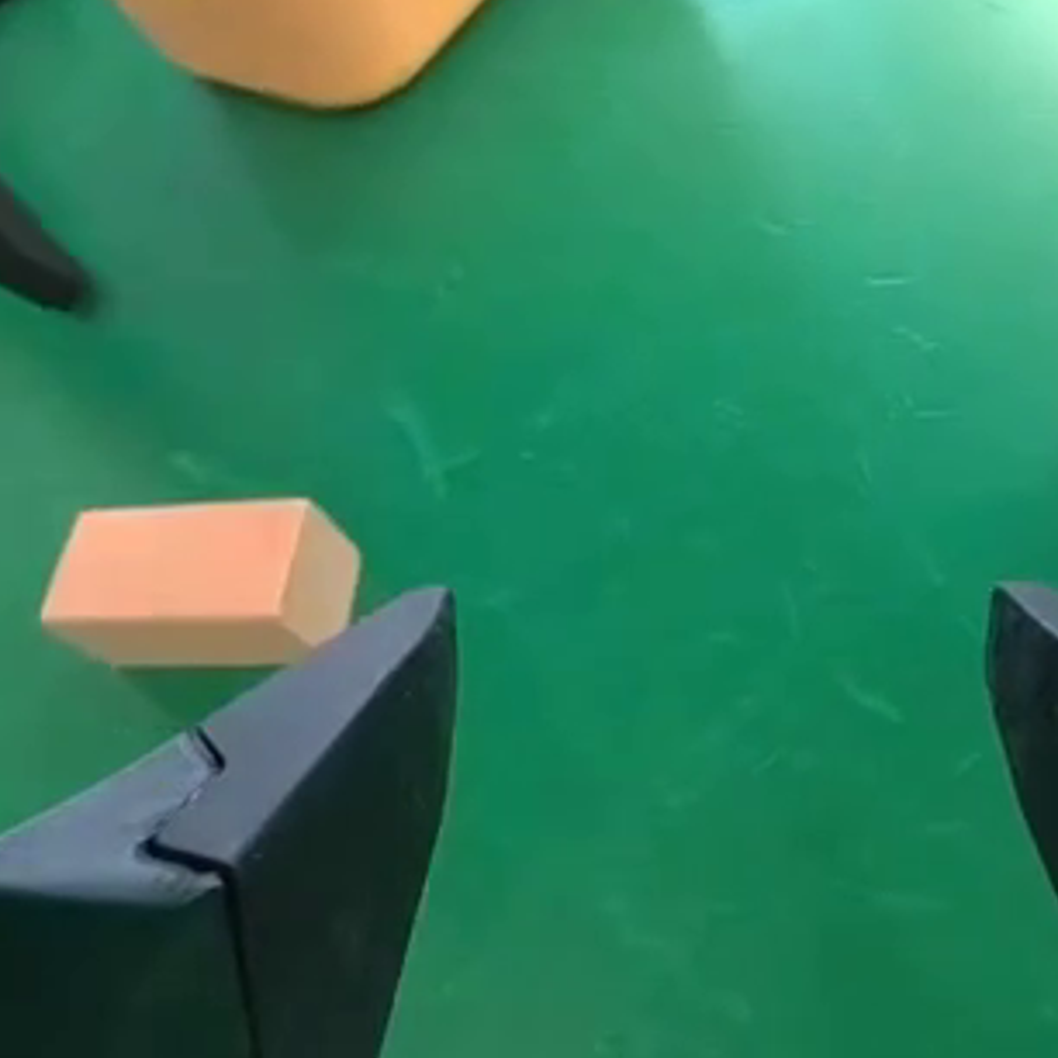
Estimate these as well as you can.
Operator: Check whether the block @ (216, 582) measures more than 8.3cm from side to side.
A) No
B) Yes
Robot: A) No
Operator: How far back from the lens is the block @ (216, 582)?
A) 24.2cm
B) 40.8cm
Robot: A) 24.2cm
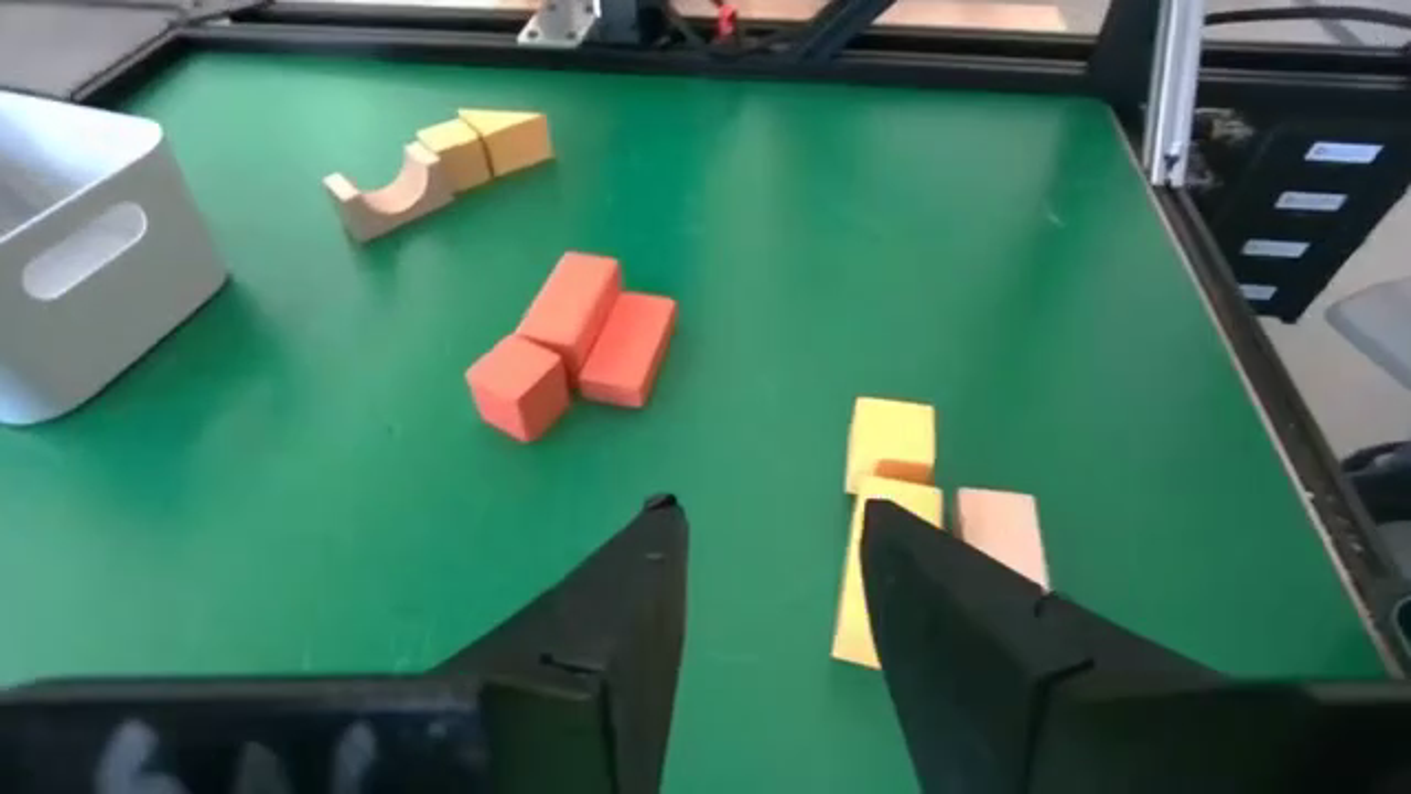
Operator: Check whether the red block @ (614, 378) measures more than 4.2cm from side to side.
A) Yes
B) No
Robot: B) No
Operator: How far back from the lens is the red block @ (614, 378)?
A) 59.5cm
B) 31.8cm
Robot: B) 31.8cm
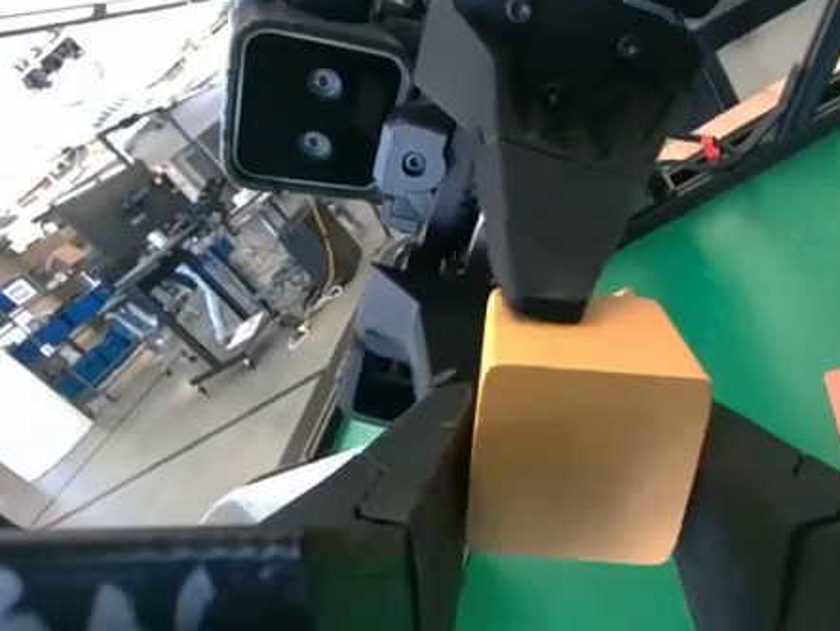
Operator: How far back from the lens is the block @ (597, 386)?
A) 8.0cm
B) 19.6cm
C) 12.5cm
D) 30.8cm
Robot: A) 8.0cm
